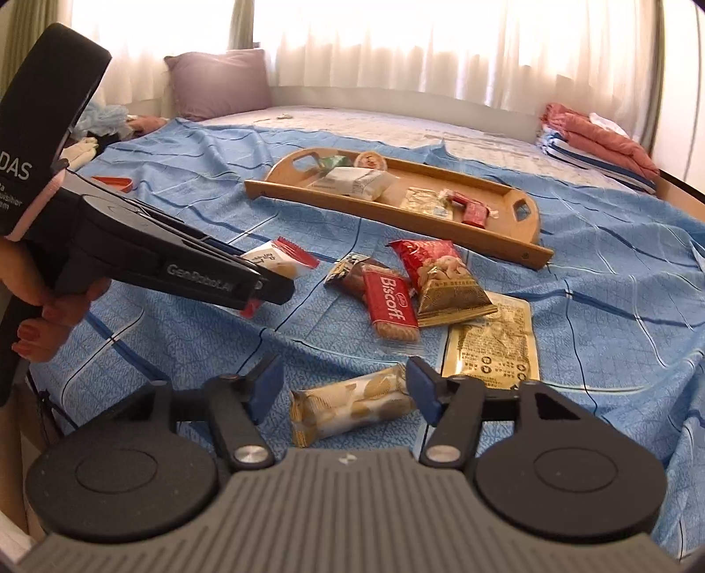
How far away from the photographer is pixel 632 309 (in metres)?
0.248

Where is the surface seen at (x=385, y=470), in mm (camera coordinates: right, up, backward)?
(7, -34, -52)

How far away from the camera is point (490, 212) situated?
1.366 feet

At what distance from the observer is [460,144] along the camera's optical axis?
3.215 feet

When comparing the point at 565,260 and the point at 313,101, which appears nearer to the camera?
the point at 565,260

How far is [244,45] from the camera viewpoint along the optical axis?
1.488m

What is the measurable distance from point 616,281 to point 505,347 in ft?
0.610

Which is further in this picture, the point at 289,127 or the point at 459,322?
the point at 289,127

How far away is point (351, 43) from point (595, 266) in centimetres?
169.7

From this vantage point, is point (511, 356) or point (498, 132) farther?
point (498, 132)

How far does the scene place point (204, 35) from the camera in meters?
1.265

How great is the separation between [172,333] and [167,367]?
29 millimetres

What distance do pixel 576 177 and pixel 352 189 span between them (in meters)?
0.893

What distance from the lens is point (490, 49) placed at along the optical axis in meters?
1.207

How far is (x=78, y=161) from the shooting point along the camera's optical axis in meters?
0.627

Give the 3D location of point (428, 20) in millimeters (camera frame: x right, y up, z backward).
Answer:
(394, 1305, -1229)

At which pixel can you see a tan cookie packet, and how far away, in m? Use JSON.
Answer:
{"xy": [353, 403], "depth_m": 0.154}

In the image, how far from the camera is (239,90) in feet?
4.798
